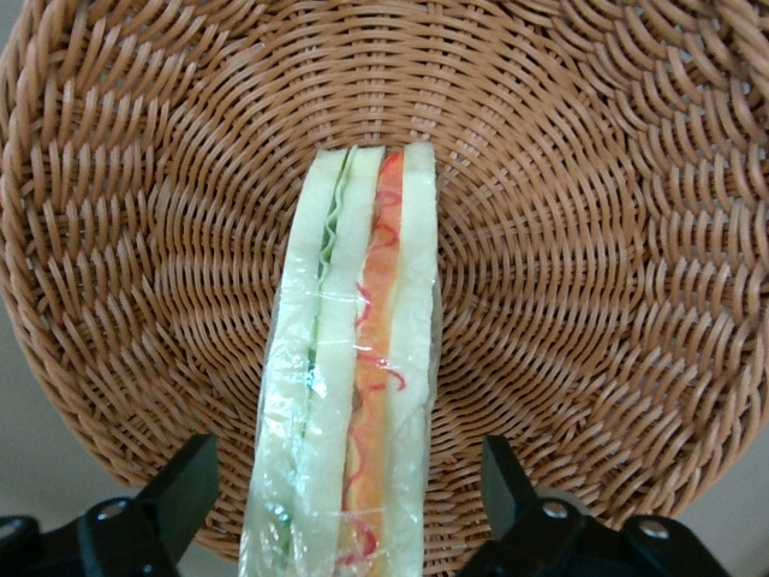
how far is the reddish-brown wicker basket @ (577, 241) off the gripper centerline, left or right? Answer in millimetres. 91 to the right
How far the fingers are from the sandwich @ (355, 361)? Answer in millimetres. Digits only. 42
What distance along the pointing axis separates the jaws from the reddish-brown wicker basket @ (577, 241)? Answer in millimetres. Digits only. 40
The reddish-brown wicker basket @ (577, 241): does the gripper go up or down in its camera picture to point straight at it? up
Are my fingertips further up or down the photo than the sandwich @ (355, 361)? down
